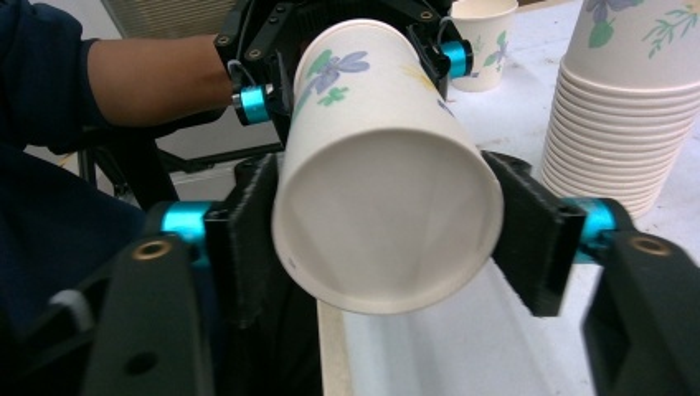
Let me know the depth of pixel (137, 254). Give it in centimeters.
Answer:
6.3 cm
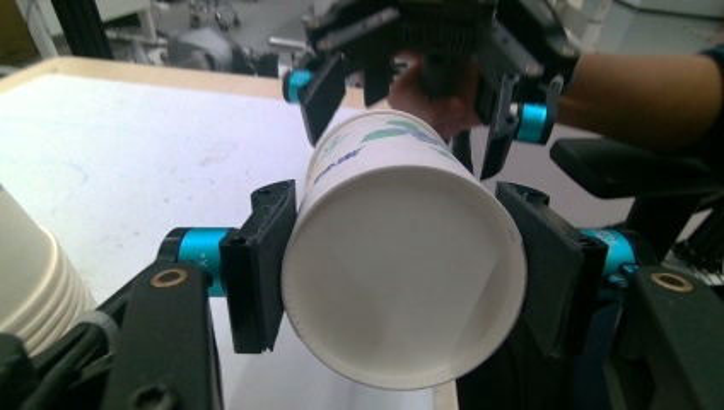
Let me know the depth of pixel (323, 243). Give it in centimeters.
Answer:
8.0 cm
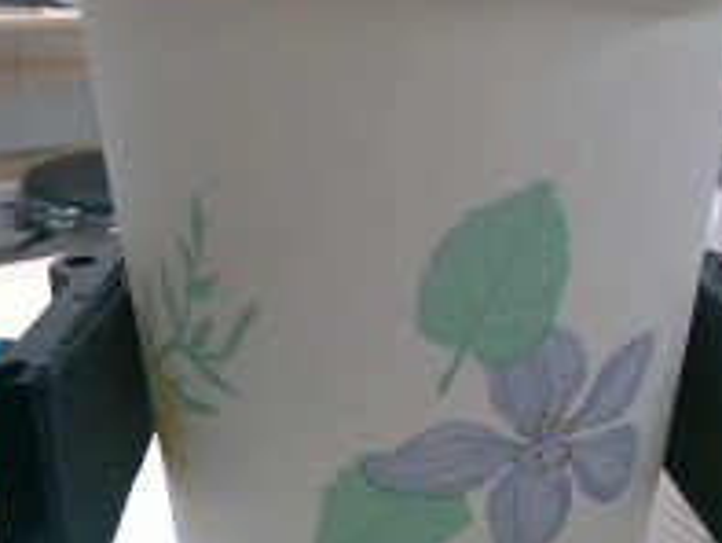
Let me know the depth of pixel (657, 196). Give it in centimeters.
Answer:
6.9 cm
